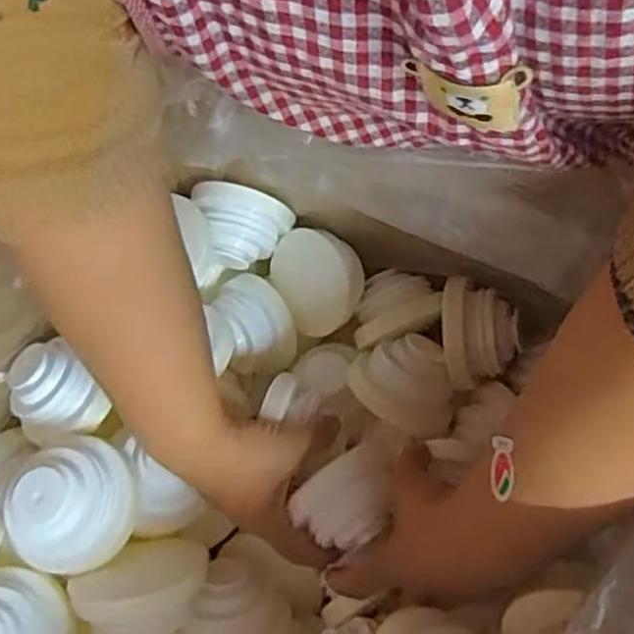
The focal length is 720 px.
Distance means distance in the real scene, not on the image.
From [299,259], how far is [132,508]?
0.224 meters

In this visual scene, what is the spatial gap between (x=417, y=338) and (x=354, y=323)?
0.072 m

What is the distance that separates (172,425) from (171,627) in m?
0.168

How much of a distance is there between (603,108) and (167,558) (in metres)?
0.404

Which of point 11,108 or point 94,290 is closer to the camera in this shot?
point 11,108

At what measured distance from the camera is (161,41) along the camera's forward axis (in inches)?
12.63

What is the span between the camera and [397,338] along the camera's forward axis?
1.832 ft

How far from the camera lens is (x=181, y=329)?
0.415 meters

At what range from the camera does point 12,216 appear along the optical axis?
35.6cm

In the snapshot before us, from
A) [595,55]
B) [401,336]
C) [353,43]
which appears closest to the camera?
[595,55]

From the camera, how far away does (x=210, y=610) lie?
51.7 cm

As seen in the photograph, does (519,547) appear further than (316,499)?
No

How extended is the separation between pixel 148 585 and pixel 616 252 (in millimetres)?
368

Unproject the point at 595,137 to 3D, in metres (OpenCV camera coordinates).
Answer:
(0.137, -0.088, 0.338)

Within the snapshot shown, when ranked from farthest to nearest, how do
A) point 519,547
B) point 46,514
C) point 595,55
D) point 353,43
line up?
1. point 46,514
2. point 519,547
3. point 353,43
4. point 595,55

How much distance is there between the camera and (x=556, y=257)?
0.394m

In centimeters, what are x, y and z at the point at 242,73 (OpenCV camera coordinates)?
(-3.2, -10.5, 30.4)

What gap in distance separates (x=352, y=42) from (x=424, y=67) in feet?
0.117

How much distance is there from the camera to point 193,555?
514mm

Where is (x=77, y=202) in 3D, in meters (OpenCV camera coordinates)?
(-0.115, -0.056, 0.354)

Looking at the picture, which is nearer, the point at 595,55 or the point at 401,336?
the point at 595,55

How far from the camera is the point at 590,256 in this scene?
0.380 meters

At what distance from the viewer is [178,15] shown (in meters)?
0.264
